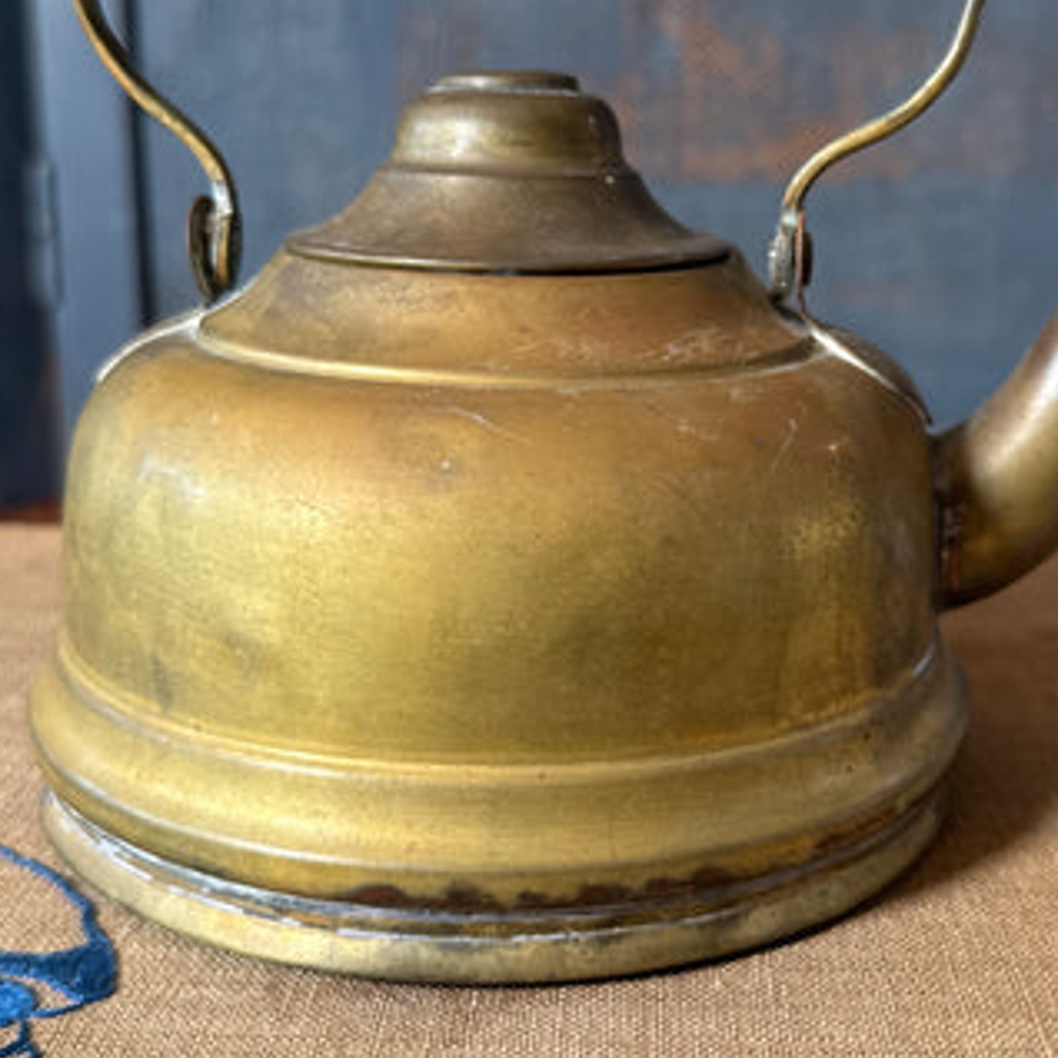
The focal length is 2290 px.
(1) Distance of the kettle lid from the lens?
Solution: approx. 32 cm
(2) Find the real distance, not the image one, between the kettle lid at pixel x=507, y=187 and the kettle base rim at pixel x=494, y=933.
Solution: approx. 10 cm
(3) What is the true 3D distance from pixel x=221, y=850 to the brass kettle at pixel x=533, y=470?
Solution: approx. 7 cm
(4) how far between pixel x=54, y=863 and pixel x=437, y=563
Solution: approx. 9 cm
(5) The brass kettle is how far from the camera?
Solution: approx. 29 cm
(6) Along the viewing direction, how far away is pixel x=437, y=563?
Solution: approx. 29 cm
